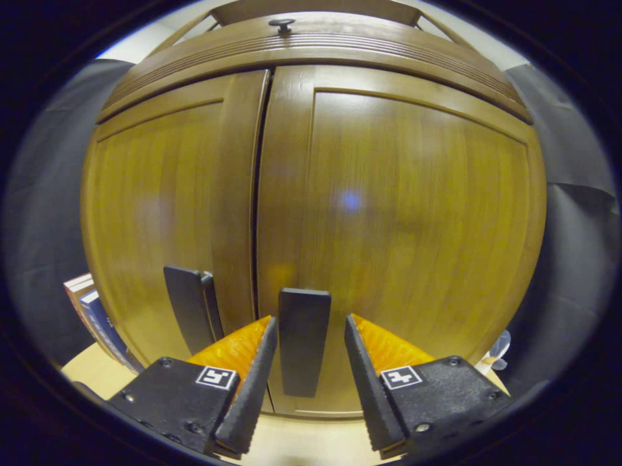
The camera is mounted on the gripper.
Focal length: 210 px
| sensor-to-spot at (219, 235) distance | 126 mm |
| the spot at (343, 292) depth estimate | 133 mm |
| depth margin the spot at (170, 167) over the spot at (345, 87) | 22 mm |
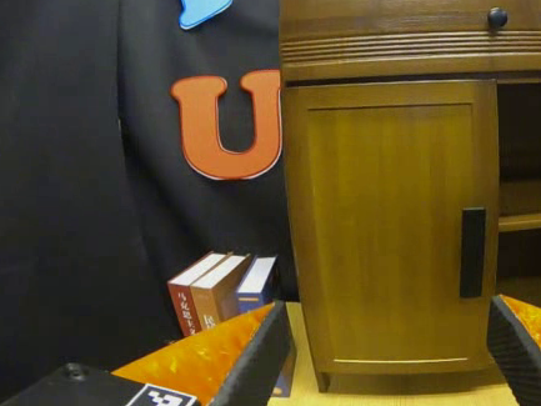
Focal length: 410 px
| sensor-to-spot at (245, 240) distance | 1067 mm |
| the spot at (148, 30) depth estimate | 972 mm |
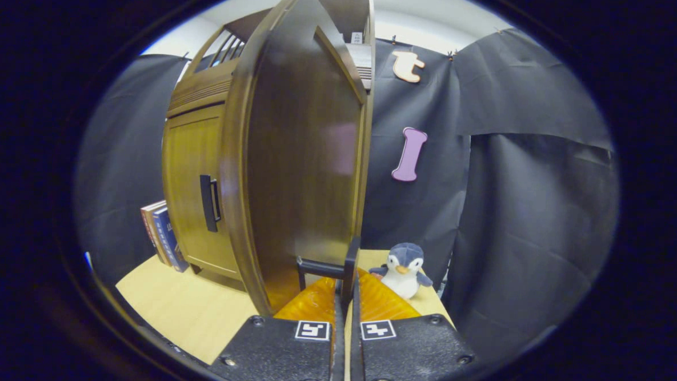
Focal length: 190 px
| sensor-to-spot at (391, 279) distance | 395 mm |
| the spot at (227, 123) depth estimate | 70 mm |
